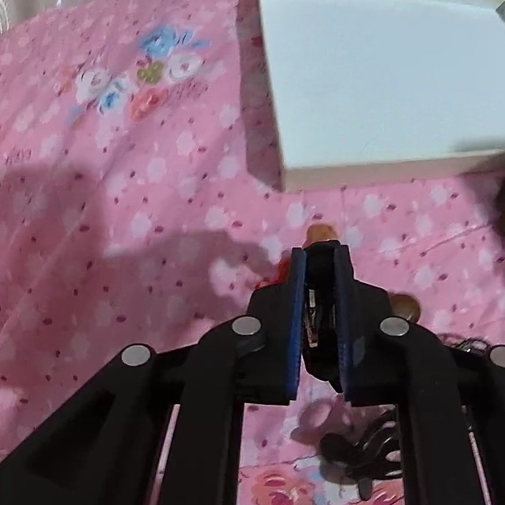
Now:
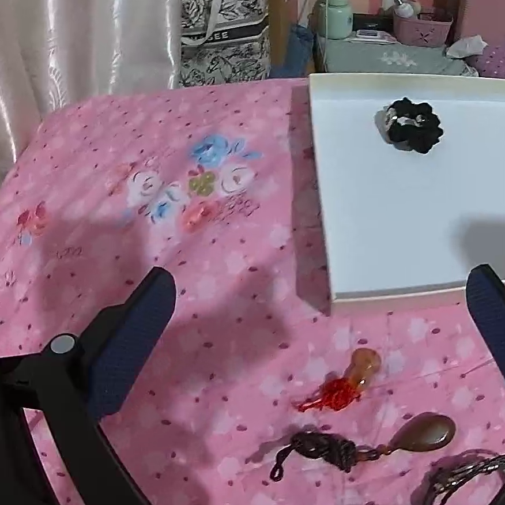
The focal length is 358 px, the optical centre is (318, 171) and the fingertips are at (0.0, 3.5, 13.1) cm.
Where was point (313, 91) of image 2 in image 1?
out of view
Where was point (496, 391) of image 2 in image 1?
[459, 272]
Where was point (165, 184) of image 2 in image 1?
[113, 77]
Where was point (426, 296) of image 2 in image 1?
[382, 168]
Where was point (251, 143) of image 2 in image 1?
[199, 33]
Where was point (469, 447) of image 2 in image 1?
[437, 331]
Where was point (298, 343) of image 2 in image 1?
[251, 221]
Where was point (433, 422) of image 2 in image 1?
[397, 301]
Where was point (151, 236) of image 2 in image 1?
[100, 126]
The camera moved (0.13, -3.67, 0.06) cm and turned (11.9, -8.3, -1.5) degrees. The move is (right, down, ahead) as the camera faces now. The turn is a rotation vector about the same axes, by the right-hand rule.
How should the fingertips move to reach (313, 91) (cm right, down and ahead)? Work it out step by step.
Same point in image 1: out of view, so can't triangulate
Depth ≈ 37.0 cm
Right of the camera = (x - centre x) · depth / focal length = (313 - 318) · 37.0 / 358 = -0.5 cm
Down from the camera = (y - centre y) · depth / focal length = (91 - 171) · 37.0 / 358 = -8.3 cm
From the fingertips = (right, down, depth) - fingertips = (-0.5, -8.3, 37.0) - (0.0, 3.5, 13.1) = (-0.5, -11.8, 23.9) cm
If I closed now, would that point be between the fingertips? no
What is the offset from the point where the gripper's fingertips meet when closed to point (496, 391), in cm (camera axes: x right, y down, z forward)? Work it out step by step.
Same point in image 1: (459, 272)
Lens distortion: too large to triangulate
Depth ≈ 18.8 cm
Right of the camera ≈ 12.2 cm
Down from the camera ≈ 15.1 cm
From the fingertips = (right, down, depth) - fingertips = (12.2, 15.1, 18.8) - (0.0, 3.5, 13.1) = (12.2, 11.6, 5.7) cm
If I closed now, would that point be between the fingertips? no
